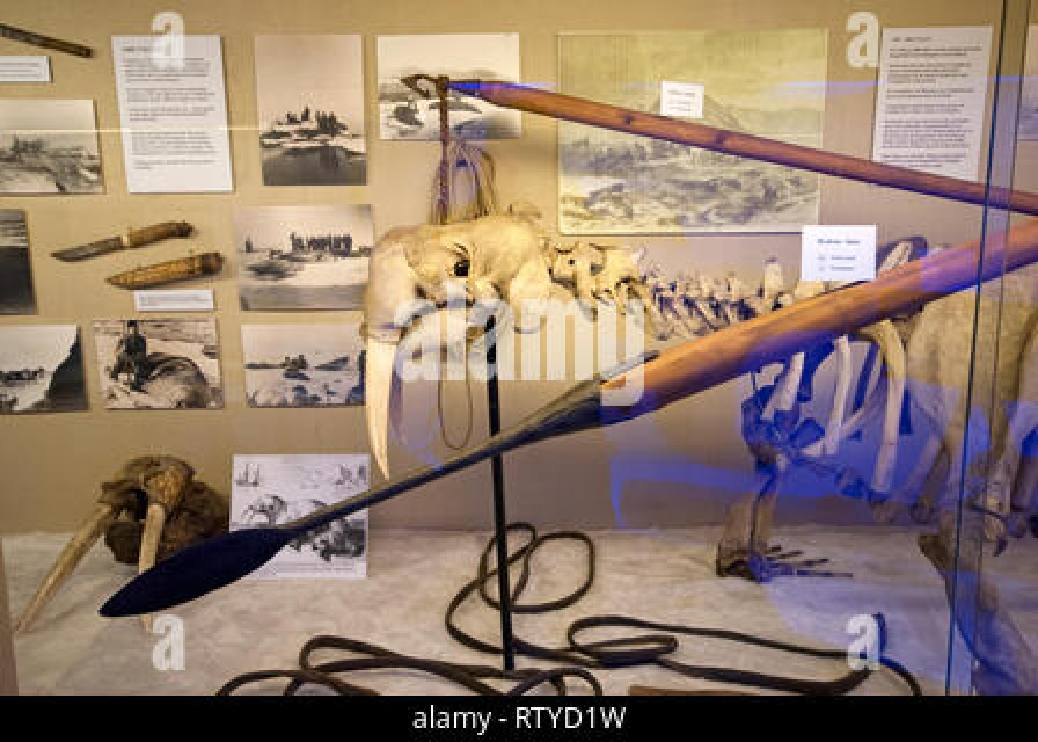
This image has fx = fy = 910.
In camera coordinates, the knife with sheath has a depth of 1.59 m.
From the viewpoint of this photo, the walrus skull located at (441, 281) is 1.63 m away.
Along the camera's viewing axis, the metal rod located at (501, 499) is 1.77 m out.
In terms of distance to the camera, between the spot at pixel (617, 200) and the spot at pixel (920, 277) the larger belongs to the spot at pixel (617, 200).
As far as I can tell, the white information card located at (172, 117) is 1.55 m from the camera.
A string stretched from the white information card located at (172, 117) to the metal rod located at (501, 499) would measure 0.90 m.
